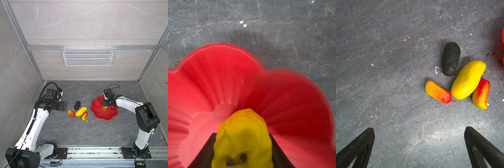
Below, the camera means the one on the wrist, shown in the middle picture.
Q: my fingertips and the yellow fruit at (242, 123): how far apart?
A: about 3 cm
